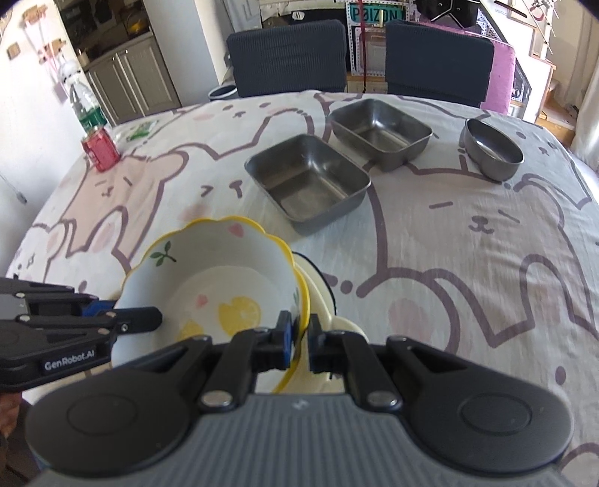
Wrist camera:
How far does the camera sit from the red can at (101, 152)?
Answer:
44.9 cm
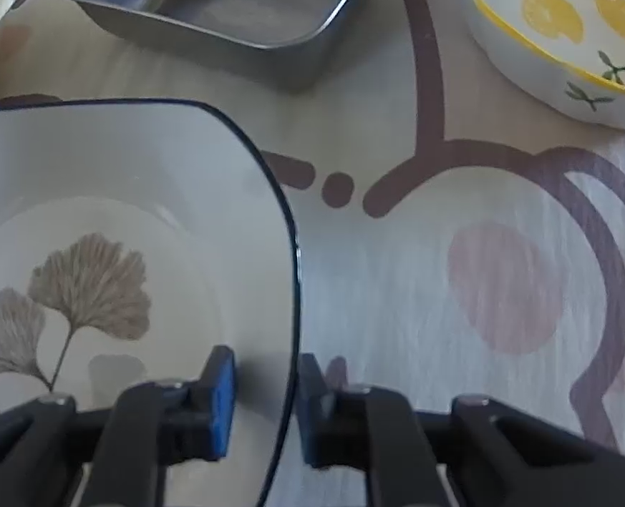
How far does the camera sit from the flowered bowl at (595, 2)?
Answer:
21.9 cm
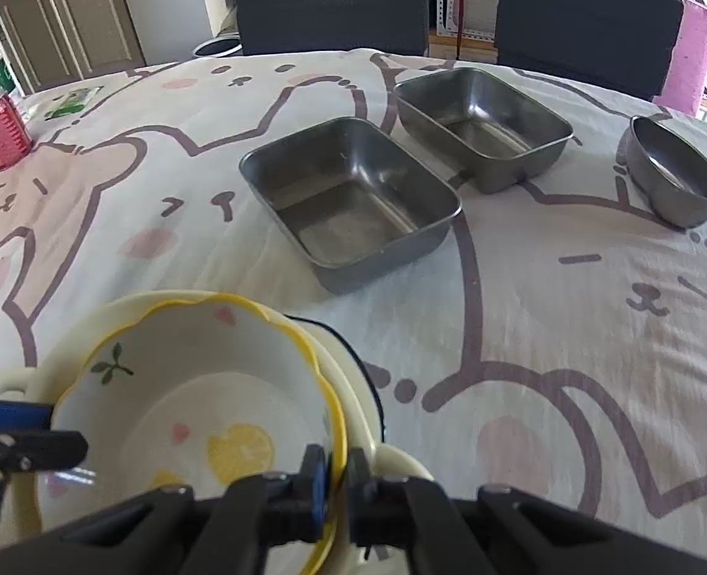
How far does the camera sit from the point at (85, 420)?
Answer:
16.9 cm
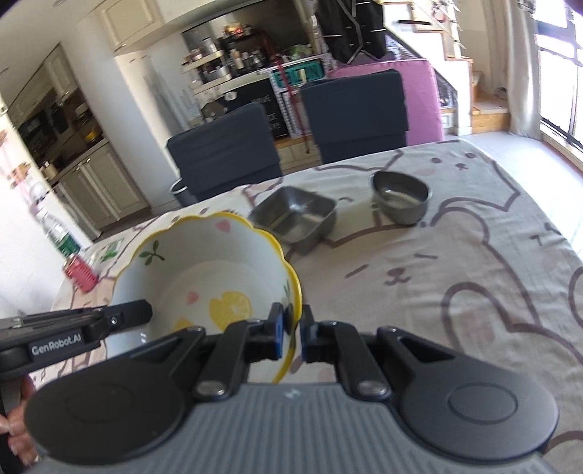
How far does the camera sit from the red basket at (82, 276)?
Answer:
52.2 cm
